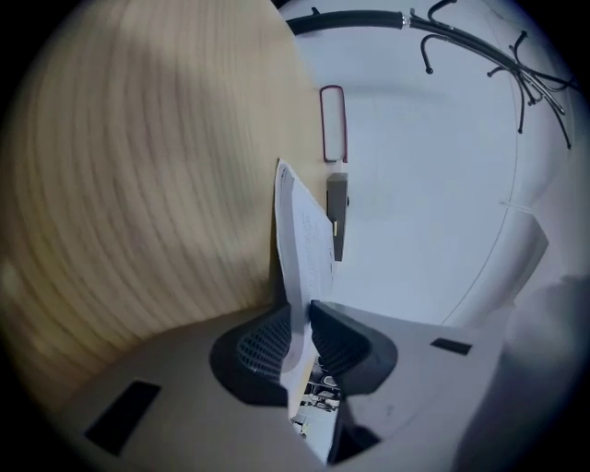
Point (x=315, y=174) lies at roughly 212 mm from the camera.
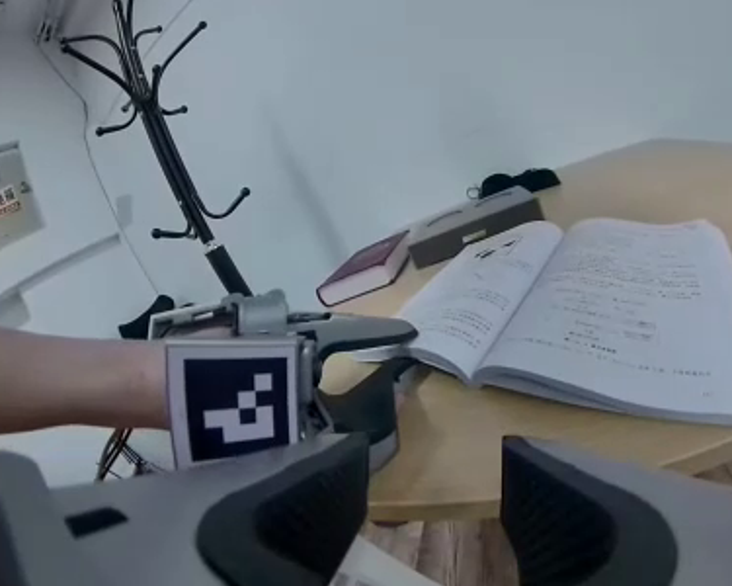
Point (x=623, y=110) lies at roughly 631 mm from the camera.
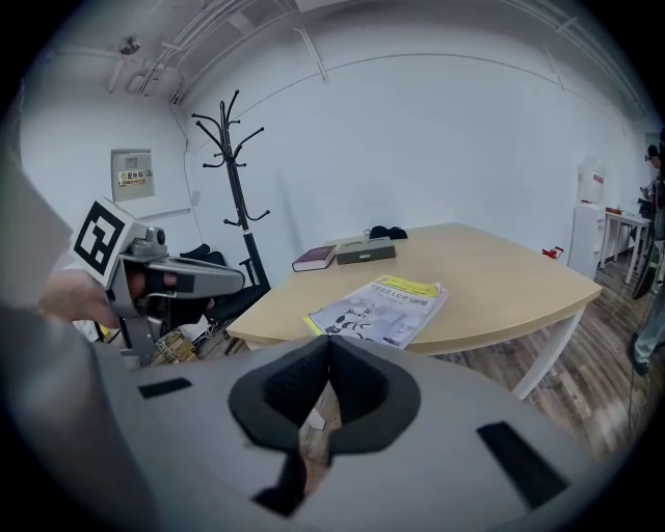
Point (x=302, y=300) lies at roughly 432 mm from the camera.
